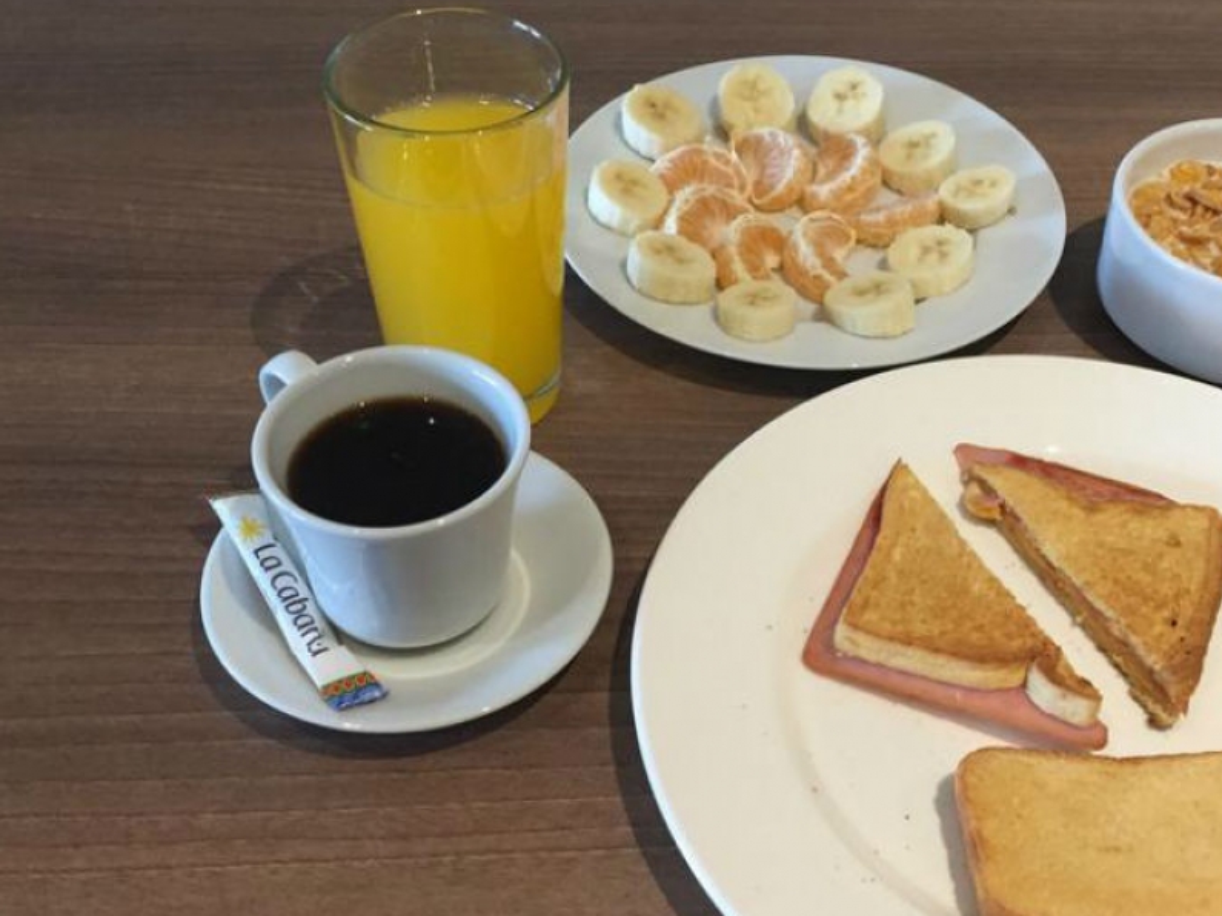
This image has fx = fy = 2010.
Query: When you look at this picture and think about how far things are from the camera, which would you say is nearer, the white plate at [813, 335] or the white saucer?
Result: For the white plate at [813, 335] versus the white saucer, closer to the camera is the white saucer.
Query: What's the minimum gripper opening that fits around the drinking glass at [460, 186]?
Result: The drinking glass at [460, 186] is approximately 77 millimeters in width.
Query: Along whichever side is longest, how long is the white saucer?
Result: The physical length of the white saucer comes to roughly 125 millimeters.
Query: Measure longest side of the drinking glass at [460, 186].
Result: The span of the drinking glass at [460, 186] along its longest direction is 151 millimeters.
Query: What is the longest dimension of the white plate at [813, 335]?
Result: The longest visible dimension of the white plate at [813, 335] is 200 millimeters.
